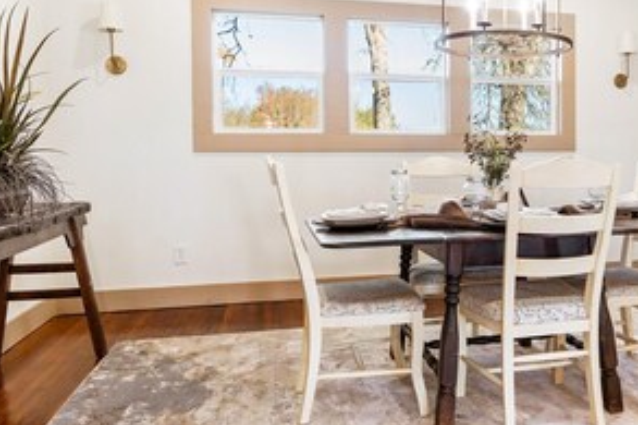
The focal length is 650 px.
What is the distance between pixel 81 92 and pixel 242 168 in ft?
3.75

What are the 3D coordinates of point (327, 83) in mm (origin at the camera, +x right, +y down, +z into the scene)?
(88, -957, 4817)

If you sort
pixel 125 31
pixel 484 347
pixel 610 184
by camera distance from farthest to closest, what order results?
pixel 125 31
pixel 484 347
pixel 610 184

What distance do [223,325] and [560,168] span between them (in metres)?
2.65

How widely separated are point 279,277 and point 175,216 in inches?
32.9

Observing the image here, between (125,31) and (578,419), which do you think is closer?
(578,419)

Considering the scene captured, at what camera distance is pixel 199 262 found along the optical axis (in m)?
4.85

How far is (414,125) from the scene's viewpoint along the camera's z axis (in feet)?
16.3

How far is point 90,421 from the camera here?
113 inches

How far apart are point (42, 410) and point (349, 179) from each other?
8.13 ft

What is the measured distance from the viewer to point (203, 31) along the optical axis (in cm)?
471

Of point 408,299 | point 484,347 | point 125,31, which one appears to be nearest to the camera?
point 408,299

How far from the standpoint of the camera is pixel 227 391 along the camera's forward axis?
3.11 metres

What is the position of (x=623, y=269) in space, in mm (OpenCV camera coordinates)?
(1461, 278, 2901)

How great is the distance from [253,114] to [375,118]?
0.89 m

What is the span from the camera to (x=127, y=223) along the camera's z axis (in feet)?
15.8

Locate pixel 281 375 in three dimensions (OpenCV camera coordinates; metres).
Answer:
(-0.14, 0.77, 3.25)

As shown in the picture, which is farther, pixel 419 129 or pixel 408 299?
pixel 419 129

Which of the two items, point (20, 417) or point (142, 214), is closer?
point (20, 417)

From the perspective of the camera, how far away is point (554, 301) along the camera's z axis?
7.86 ft

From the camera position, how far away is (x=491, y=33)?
253 cm

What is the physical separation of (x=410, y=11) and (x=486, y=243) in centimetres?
286

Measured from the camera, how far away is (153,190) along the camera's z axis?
4.79m
